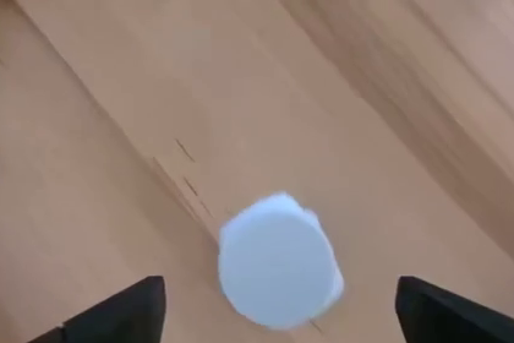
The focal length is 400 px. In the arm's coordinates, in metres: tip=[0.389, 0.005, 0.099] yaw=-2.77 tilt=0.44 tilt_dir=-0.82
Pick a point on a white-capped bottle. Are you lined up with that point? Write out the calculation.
White-capped bottle: pixel (279, 262)
Spot straight below the gripper: (293, 280)
Error right in the picture ≈ -0.005 m
Error up in the picture ≈ 0.006 m
Picture right, in the arm's axes = (cos(yaw), sin(yaw)) = (cos(-2.77), sin(-2.77)) = (-0.932, -0.363)
Picture up, in the arm's axes = (-sin(yaw), cos(yaw)) = (0.363, -0.932)
Move = error right × picture right + error up × picture up = -0.005 × (-0.932, -0.363) + 0.006 × (0.363, -0.932) = (0.007, -0.004) m
Target = tip + move = (0.389, 0.005) + (0.007, -0.004) = (0.396, 0.001) m
Distance to move = √(0.007² + (-0.004)²) = 0.008 m
Lined up (within 0.02 m)? 0.008 < 0.02, so yes
